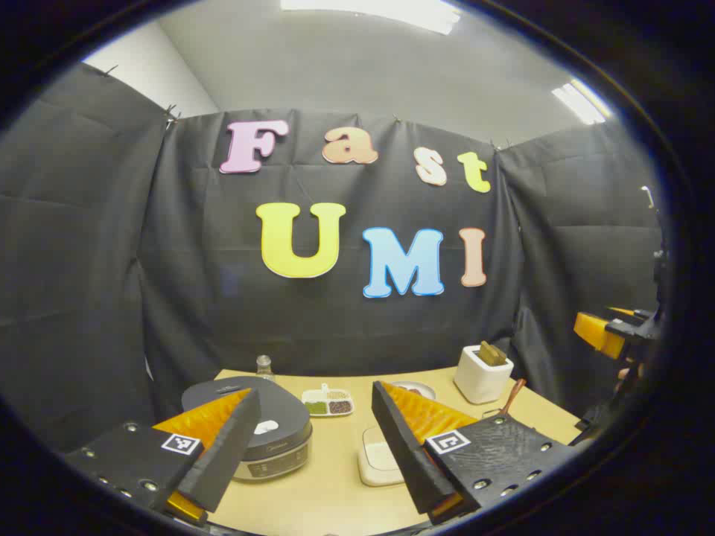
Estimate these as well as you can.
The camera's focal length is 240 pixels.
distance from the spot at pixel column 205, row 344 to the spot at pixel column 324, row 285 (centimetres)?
~59.5 centimetres.

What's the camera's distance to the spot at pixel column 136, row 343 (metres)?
~0.600 metres.

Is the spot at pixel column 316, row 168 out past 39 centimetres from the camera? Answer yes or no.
Yes.

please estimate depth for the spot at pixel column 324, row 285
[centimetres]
~95.0 centimetres.

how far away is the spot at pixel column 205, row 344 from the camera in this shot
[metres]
~0.812 metres.

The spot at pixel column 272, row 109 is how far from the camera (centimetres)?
~92.1 centimetres.

